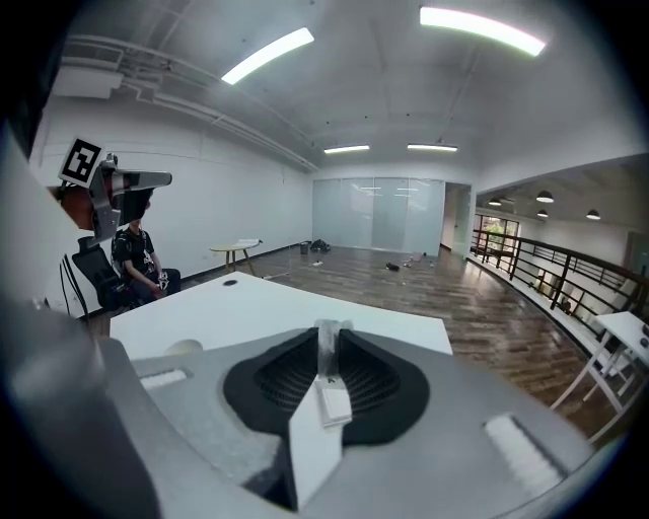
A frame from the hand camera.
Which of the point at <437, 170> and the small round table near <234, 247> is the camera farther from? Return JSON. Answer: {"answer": "point at <437, 170>"}
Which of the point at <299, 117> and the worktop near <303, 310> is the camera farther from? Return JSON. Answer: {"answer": "point at <299, 117>"}
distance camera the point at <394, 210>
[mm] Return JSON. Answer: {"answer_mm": 4110}
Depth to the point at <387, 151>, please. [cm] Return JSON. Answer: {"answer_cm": 372.7}
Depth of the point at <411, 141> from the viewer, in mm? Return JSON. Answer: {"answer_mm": 3347}
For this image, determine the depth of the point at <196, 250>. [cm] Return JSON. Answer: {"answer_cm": 209.4}
